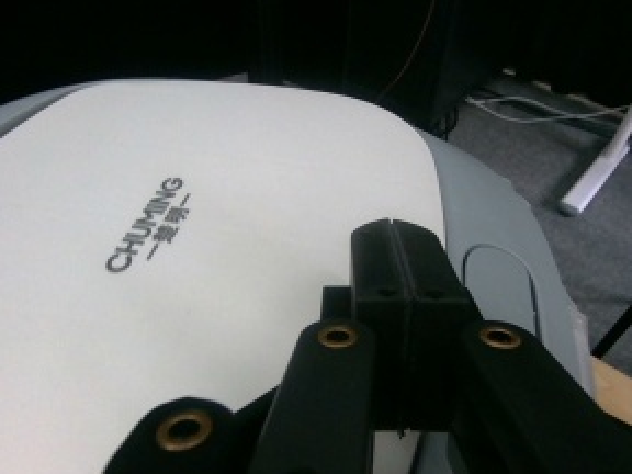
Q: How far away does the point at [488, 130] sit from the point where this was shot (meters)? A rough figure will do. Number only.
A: 1.7
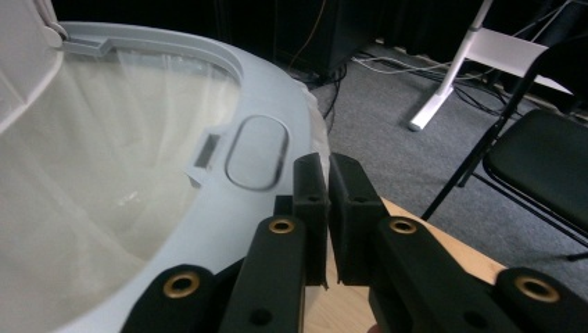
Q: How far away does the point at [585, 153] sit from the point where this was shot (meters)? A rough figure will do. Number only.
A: 0.8
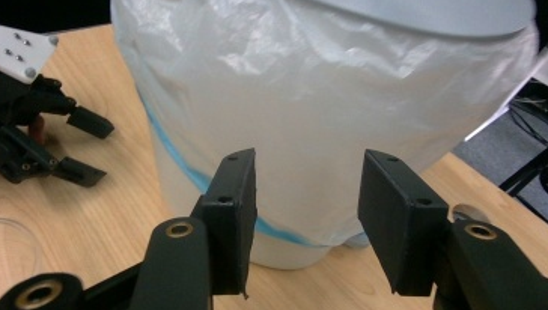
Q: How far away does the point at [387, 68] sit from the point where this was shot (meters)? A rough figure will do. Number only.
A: 0.1
